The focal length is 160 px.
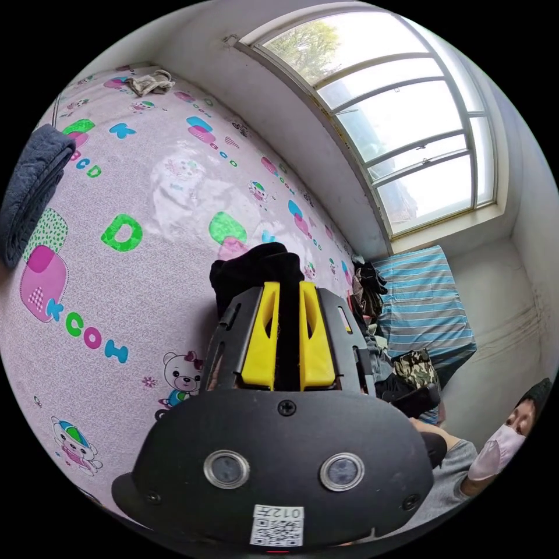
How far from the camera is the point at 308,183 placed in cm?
142.7

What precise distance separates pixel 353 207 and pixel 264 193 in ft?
3.930

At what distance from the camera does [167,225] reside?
39.1 cm

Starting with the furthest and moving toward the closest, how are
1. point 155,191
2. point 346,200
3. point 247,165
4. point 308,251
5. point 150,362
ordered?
point 346,200 > point 308,251 > point 247,165 > point 155,191 > point 150,362

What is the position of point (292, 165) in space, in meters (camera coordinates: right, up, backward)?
(0.098, 1.099, -1.282)

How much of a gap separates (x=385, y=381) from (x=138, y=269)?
1658mm

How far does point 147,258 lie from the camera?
0.330 m

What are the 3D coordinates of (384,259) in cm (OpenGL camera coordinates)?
(147.6, 36.6, -207.4)

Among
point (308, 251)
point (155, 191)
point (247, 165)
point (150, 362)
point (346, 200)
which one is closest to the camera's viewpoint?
point (150, 362)

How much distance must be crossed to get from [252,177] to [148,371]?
960mm

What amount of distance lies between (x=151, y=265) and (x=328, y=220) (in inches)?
64.96

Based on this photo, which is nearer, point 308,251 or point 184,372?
point 184,372

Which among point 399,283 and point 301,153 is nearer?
point 301,153

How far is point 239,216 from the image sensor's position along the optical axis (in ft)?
2.087

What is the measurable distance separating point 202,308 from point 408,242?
8.762 feet

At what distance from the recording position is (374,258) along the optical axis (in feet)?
7.210

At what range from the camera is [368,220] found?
1683mm

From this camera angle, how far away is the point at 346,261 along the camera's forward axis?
5.557ft

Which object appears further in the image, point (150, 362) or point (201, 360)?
point (201, 360)

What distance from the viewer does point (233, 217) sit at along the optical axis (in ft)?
1.999

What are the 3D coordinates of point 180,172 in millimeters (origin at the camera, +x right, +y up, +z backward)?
(-373, 412, -447)

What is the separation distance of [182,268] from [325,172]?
4.930 feet

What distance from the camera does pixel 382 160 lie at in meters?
1.262
